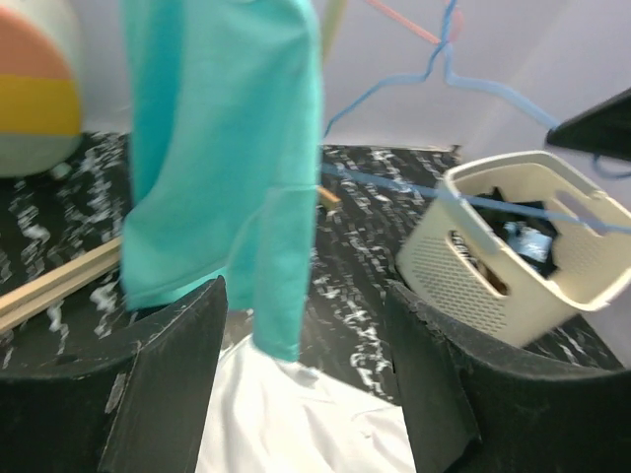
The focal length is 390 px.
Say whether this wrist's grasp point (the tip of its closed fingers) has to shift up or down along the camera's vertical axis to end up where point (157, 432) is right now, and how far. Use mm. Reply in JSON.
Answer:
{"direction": "down", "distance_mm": 24}

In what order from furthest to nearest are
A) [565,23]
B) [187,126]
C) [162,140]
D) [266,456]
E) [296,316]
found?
1. [565,23]
2. [162,140]
3. [266,456]
4. [187,126]
5. [296,316]

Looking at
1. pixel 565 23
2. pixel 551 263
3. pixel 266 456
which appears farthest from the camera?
pixel 565 23

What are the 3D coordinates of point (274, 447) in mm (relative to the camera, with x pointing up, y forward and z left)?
(-220, 405, 36)

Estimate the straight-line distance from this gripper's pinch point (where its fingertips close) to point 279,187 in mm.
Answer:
112

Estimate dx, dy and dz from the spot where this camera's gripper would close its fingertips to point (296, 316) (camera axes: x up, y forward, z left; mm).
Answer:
(-37, 130, 7)

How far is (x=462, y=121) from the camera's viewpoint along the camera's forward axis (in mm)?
1020

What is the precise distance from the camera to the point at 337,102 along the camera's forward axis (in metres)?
0.830

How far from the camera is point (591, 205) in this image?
2.341 feet

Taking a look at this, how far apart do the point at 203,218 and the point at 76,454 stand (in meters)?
0.335

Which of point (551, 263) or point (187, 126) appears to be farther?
point (551, 263)

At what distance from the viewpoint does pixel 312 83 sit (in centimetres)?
22.6

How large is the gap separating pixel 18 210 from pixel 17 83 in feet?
0.571

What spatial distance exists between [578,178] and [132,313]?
31.29 inches

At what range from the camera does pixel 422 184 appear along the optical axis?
0.894 meters

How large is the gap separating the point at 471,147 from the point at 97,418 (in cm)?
115.5

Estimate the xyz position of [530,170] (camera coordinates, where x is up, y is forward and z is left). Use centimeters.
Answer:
(13.5, 75.7, -44.0)

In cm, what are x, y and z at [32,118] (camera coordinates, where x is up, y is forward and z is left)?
(15.3, 48.4, 35.1)

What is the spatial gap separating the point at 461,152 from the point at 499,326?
696mm

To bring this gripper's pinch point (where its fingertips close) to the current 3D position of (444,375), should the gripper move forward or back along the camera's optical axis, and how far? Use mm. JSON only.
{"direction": "back", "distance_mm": 67}

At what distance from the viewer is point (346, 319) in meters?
0.578

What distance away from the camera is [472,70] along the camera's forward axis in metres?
0.890

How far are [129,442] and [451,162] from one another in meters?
1.056

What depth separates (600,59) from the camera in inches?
30.32

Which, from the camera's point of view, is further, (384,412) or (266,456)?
(384,412)

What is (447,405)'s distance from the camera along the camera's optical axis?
0.081 m

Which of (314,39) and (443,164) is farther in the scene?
(443,164)
